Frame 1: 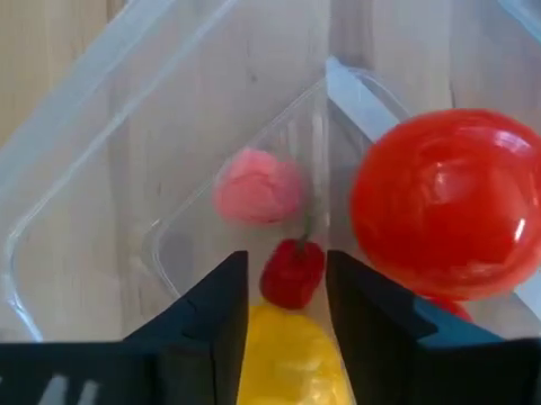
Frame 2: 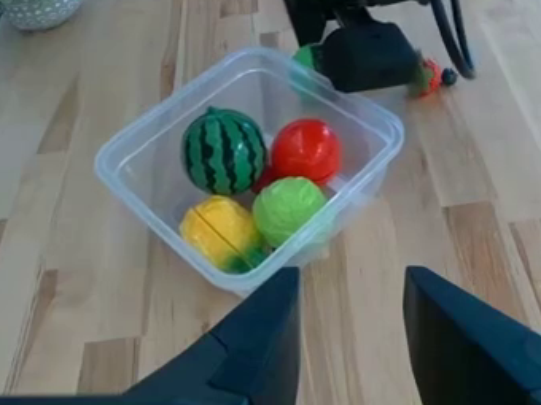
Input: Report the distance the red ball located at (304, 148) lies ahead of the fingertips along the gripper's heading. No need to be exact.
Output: About 11 in.
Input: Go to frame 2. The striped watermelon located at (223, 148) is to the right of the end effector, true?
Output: No.
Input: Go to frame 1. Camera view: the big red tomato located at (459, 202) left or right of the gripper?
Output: Right.
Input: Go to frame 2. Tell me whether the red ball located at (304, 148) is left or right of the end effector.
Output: Left.
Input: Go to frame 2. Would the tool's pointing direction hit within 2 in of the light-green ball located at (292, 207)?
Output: No.
